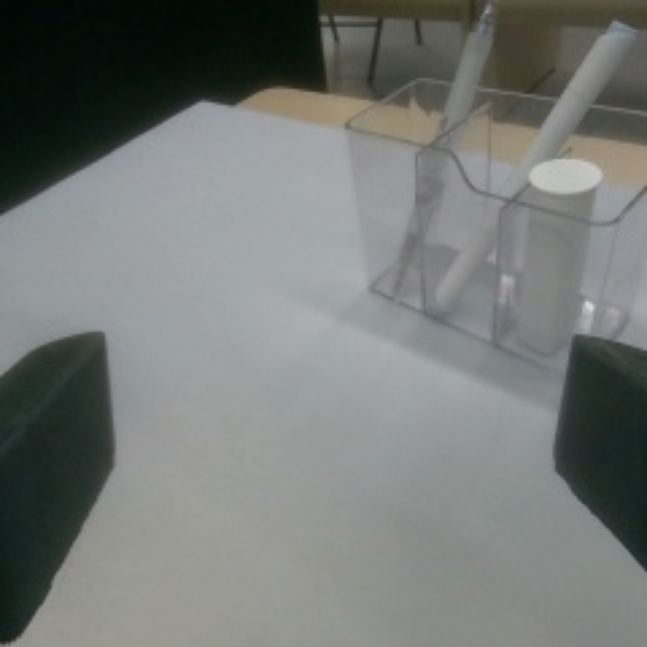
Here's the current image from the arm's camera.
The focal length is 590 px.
State whether the white tube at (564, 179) lies to the right or left of the holder at (432, 168) as seen in the image.
[a] right [b] left
[a]
From this view, does the white tube appear wider than 10 mm?
[a] No [b] Yes
[b]
